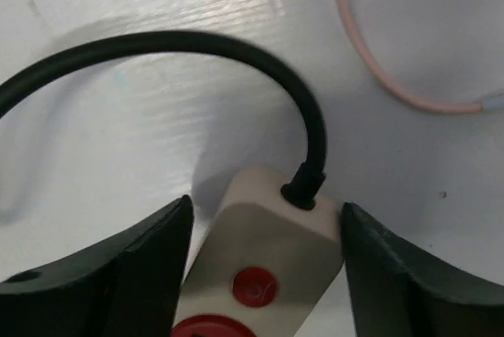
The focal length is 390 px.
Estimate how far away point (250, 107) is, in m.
0.14
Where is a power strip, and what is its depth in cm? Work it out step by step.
Location: (268, 260)
Opposite edges: (190, 272), (301, 323)
Span in the image = sqrt((301 - 190)^2 + (323 - 272)^2) = 122 px
Real span: about 4.4 cm
Depth = focal length * real span / span in the image = 390 * 4.4 / 122 = 14.1 cm
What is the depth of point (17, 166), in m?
0.16
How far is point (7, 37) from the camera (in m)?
0.14
